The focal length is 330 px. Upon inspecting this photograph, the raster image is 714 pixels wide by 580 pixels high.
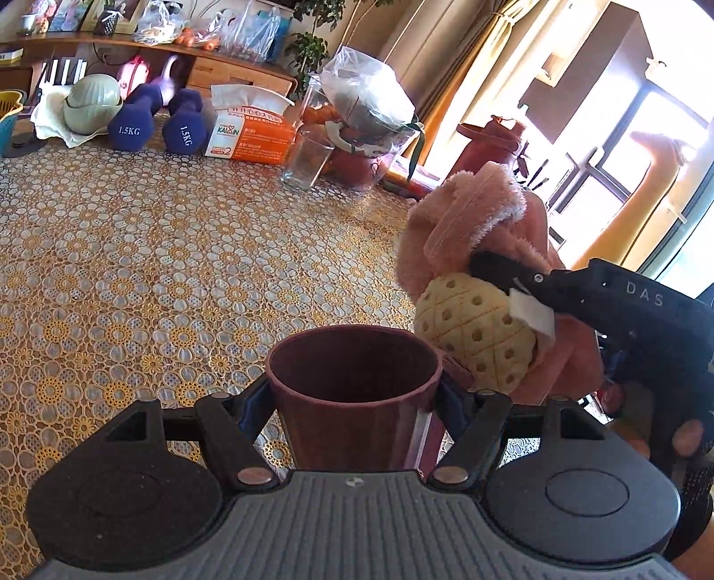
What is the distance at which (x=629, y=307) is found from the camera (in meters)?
0.11

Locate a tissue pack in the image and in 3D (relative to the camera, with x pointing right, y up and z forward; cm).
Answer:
(250,130), at (-14.2, 23.3, 40.8)

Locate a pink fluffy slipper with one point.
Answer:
(472, 222)

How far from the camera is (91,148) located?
29.6 centimetres

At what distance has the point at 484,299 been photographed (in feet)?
0.50

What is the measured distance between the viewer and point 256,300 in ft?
0.90

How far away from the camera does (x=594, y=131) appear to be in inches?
74.49

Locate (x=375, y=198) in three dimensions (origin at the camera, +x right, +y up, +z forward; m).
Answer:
(0.040, 0.178, 0.581)

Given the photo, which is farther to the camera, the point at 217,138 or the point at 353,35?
the point at 353,35

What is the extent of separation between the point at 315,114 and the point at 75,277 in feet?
1.48

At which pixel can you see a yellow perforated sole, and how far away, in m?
[477, 330], 0.152 m

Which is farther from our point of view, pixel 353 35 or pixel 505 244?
pixel 353 35

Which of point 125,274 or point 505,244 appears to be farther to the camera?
point 125,274

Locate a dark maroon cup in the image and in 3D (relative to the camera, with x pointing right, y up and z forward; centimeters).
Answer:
[352,370], at (0.0, -3.3, 14.8)

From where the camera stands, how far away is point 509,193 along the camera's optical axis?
0.488 feet

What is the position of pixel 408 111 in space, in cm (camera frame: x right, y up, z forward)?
(9.9, 33.4, 53.0)

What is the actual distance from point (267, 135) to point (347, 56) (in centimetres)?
17.2

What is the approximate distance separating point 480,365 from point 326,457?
0.09m

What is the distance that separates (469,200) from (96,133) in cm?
45.0

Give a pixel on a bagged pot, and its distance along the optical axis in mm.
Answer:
(366, 106), 434 mm

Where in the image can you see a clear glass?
(308,156)

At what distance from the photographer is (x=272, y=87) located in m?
1.33

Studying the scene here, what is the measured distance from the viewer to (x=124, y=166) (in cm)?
30.7
